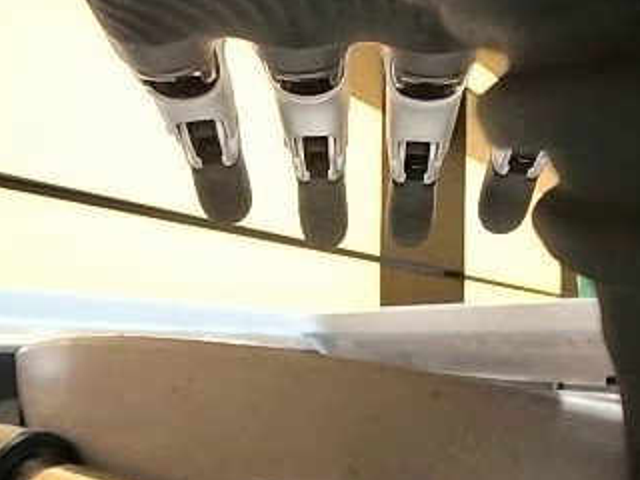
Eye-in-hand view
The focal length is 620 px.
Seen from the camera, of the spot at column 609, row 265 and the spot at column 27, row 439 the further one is the spot at column 27, row 439.
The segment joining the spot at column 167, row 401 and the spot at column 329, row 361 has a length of 3.1 cm.
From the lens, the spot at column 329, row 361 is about 9.8 cm away.
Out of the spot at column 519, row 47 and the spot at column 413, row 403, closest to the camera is the spot at column 519, row 47.
